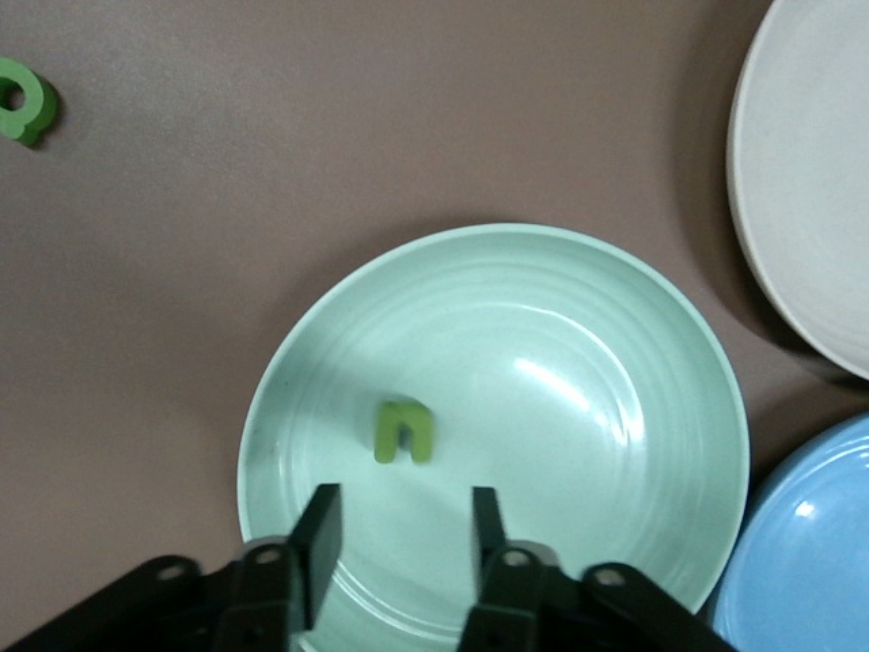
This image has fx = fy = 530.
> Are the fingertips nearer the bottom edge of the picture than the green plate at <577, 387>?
yes
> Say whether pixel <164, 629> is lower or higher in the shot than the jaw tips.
lower
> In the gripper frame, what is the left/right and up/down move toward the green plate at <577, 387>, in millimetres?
right 69mm; up 34mm
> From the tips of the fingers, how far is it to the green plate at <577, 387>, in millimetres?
about 97mm
